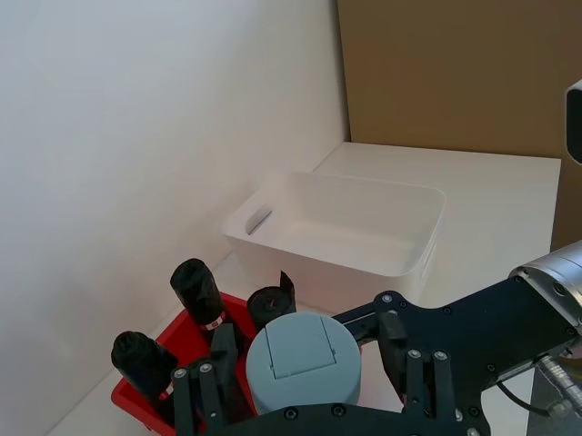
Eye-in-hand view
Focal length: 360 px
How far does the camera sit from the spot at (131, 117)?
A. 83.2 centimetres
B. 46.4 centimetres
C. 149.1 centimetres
B

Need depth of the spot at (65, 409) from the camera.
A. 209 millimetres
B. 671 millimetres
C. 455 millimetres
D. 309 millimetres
C

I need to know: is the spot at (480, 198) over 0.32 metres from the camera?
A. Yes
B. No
A

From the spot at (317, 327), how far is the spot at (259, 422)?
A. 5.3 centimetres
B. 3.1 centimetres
A

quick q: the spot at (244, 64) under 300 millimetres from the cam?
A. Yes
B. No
B

